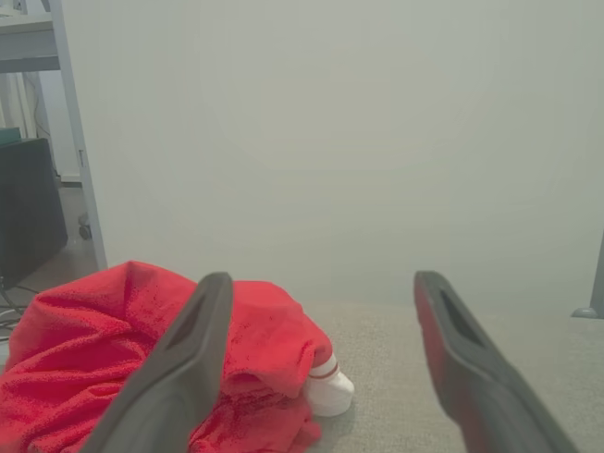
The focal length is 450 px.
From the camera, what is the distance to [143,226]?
949 mm

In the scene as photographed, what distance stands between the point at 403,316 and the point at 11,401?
1.178 feet

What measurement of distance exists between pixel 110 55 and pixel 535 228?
81.0 centimetres

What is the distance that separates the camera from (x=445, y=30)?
69.3cm

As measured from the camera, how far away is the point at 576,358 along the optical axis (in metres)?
0.376

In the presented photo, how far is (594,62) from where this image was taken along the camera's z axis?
64.6cm

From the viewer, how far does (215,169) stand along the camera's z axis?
2.845 ft

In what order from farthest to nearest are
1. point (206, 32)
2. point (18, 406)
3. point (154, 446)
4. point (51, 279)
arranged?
point (51, 279) > point (206, 32) > point (18, 406) > point (154, 446)

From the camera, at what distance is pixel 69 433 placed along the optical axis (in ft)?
0.755

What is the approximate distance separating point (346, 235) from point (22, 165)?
1445 millimetres

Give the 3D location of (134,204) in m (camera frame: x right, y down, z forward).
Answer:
(-0.336, -0.043, 0.940)

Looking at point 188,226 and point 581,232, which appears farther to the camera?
point 188,226

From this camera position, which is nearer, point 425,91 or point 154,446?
point 154,446

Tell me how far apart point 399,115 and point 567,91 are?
0.254 meters

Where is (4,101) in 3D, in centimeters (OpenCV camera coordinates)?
(-161.0, -67.7, 255.9)

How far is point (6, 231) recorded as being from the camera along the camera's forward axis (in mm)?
1595

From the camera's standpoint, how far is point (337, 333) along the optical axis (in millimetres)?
453

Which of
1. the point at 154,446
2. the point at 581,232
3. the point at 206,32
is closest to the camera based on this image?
the point at 154,446

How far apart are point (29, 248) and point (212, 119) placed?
1.271 meters

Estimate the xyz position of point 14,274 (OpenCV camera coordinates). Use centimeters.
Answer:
(-100.8, 16.9, 163.0)

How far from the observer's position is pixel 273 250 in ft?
2.891

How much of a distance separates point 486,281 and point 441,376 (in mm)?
760

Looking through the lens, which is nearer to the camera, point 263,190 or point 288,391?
point 288,391
